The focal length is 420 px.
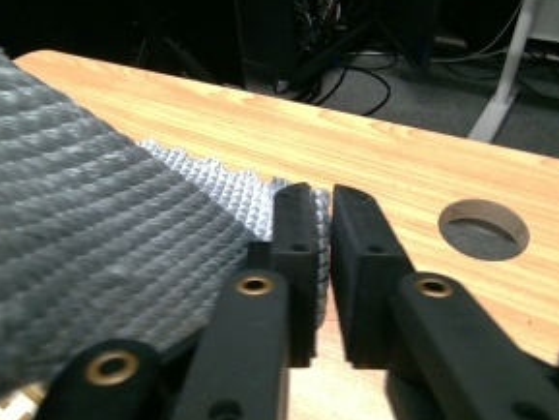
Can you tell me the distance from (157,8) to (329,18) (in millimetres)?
643

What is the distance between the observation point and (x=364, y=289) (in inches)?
3.06

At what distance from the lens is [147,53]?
1421 millimetres

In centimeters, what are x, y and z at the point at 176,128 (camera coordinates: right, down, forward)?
(-8.7, -6.9, 35.9)

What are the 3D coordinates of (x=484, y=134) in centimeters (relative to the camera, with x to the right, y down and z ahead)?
(61.9, -22.8, 125.3)

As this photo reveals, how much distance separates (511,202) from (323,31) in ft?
4.922

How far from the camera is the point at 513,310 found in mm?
205

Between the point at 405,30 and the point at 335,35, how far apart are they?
30.0 cm

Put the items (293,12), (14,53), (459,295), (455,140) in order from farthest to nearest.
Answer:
(293,12), (14,53), (455,140), (459,295)

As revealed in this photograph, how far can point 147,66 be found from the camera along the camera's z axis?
1.440 m

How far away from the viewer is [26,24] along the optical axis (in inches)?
44.94

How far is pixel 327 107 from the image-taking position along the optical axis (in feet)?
4.986

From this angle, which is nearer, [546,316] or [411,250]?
[546,316]

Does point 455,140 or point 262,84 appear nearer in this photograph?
point 455,140

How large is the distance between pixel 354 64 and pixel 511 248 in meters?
1.623

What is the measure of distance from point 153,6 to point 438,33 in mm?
1149

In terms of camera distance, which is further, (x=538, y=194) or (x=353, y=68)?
(x=353, y=68)

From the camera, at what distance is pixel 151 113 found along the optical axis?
1.252ft

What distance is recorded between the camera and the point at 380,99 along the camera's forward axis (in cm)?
151.8

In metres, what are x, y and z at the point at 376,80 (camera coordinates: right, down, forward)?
(0.376, -0.503, 1.618)

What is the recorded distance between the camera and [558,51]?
153.9 centimetres

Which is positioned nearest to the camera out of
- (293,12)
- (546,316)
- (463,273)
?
(546,316)

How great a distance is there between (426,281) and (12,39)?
1.376m
